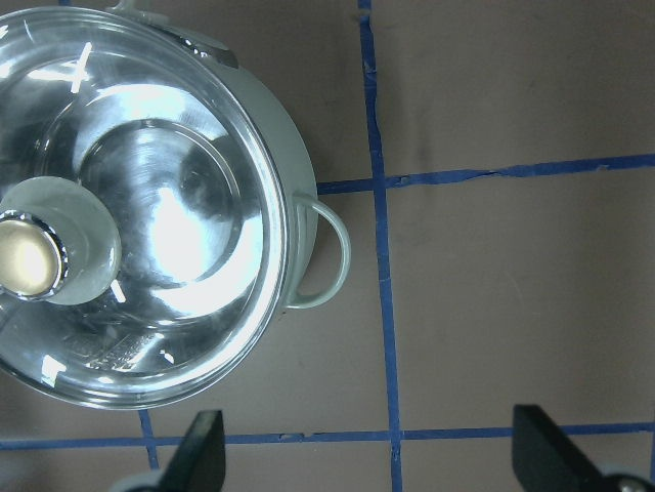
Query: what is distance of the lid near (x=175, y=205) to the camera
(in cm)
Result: It's about 34.9 cm away.
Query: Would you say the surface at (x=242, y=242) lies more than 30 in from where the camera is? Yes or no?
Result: no
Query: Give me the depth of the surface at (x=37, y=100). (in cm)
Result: Roughly 30.8 cm.
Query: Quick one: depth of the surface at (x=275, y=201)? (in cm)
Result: I'd estimate 27.2 cm.
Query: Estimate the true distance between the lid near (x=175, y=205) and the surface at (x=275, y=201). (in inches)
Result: Around 4.5 in, point to point.
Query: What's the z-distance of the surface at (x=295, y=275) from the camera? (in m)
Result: It's about 0.293 m away.
